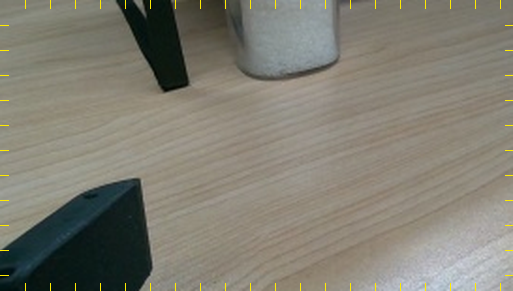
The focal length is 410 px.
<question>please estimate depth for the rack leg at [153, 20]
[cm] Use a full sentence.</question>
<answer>The rack leg at [153, 20] lies at roughly 26.8 cm from the camera.</answer>
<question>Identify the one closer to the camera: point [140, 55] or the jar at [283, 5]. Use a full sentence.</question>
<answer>Looking at point [140, 55] and the jar at [283, 5], the camera sits closer to the jar at [283, 5].</answer>
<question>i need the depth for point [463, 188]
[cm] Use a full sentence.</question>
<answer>Relative to the camera, point [463, 188] sits at a depth of 18.7 cm.</answer>
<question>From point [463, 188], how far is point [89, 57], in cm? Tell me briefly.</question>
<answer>Straight-line distance, point [463, 188] to point [89, 57]: 30.4 cm.</answer>
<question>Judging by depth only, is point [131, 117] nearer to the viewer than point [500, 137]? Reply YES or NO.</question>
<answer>NO</answer>
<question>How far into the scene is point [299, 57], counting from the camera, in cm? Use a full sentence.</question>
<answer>The depth of point [299, 57] is 28.7 cm.</answer>
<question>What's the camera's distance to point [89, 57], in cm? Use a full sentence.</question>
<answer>The camera sees point [89, 57] at a depth of 35.5 cm.</answer>
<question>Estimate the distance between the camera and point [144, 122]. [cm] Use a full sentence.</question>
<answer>Point [144, 122] lies at roughly 26.6 cm from the camera.</answer>
